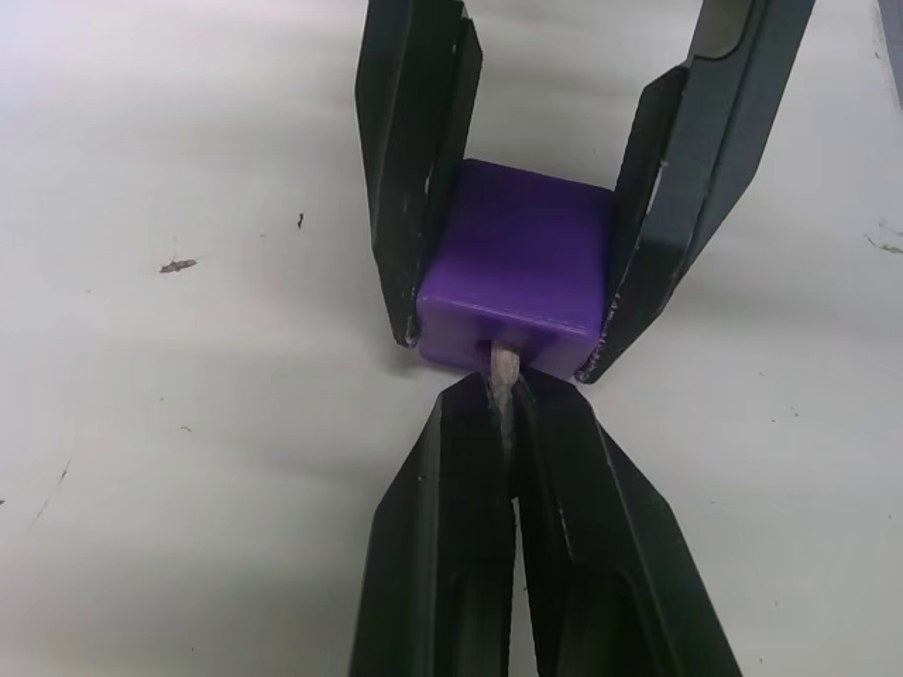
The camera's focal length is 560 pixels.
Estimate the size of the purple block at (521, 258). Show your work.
Physical size ≈ 2.9 cm
Opposite edges: (503, 342), (540, 175)
Size in pixels = √((540 − 503)² + (342 − 175)²) = 171 px
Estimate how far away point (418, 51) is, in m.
0.07
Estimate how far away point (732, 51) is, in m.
0.07
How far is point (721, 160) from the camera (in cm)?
7.3
